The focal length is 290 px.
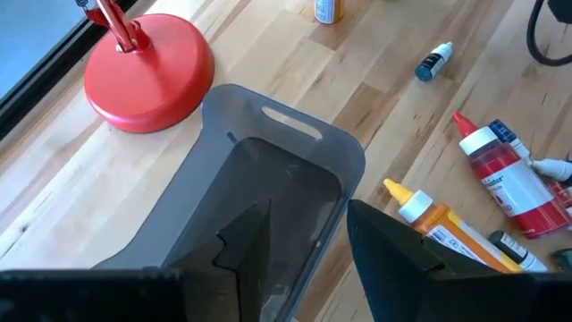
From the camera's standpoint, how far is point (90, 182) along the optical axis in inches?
12.29

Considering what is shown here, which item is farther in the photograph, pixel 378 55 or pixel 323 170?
pixel 378 55

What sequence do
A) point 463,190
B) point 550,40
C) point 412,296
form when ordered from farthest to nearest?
point 550,40
point 463,190
point 412,296

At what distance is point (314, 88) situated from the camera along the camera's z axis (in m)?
0.32

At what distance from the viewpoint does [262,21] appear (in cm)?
35.3

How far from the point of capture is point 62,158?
32.5 centimetres

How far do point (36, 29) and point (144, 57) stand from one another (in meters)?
0.20

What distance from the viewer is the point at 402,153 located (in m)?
0.28

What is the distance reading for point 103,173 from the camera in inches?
12.33

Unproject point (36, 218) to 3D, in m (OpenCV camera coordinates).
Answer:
(-0.269, 0.059, 0.306)

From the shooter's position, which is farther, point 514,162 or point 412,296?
point 514,162

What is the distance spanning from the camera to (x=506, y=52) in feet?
0.99

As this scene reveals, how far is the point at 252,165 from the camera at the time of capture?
0.30 m

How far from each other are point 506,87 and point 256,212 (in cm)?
31.8

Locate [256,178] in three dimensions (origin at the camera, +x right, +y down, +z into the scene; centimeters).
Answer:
(-3.2, 1.5, 29.1)

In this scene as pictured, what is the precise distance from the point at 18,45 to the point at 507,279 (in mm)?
537

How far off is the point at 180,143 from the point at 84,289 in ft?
0.97
